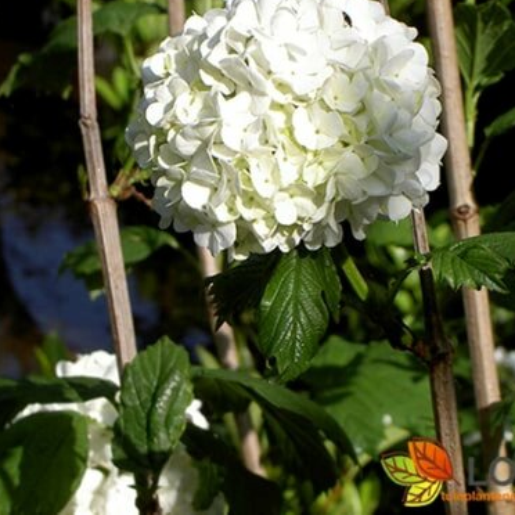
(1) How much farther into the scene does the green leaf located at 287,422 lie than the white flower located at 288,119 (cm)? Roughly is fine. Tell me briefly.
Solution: Something like 14 centimeters.
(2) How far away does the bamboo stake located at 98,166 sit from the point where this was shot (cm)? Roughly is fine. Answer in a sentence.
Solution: The camera is 61 centimeters from the bamboo stake located at 98,166.
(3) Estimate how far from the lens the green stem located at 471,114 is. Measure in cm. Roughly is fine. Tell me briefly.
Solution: 69 centimeters from the camera.
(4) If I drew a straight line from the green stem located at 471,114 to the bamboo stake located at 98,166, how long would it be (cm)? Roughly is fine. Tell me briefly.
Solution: Best guess: 16 centimeters.
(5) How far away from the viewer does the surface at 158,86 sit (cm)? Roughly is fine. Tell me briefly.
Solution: Roughly 54 centimeters.
